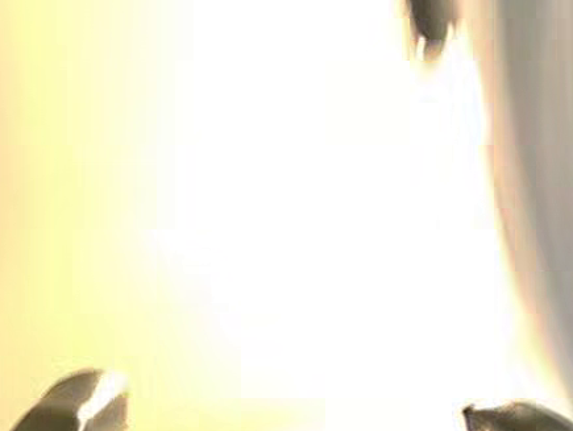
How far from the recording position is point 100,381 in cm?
8.1

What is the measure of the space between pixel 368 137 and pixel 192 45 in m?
0.052

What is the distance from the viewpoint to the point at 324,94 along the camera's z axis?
139 mm

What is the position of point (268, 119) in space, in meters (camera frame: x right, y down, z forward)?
(-0.005, -0.025, 0.139)

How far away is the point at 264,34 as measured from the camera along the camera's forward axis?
0.436 ft

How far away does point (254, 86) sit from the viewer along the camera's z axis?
0.136 meters

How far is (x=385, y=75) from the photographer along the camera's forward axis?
0.465ft

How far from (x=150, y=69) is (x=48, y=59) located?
0.026 m

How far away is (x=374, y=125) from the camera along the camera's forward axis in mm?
144

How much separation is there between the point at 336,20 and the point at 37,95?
0.263 feet

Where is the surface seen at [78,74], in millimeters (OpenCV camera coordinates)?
(-54, -36, 131)

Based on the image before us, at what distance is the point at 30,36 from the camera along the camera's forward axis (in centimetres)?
12.4

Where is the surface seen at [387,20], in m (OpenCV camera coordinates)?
(0.026, -0.050, 0.138)

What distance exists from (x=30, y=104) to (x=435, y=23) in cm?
10.9

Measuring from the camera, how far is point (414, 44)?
142 millimetres

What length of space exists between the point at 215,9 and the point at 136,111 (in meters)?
0.034

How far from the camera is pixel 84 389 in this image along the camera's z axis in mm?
76
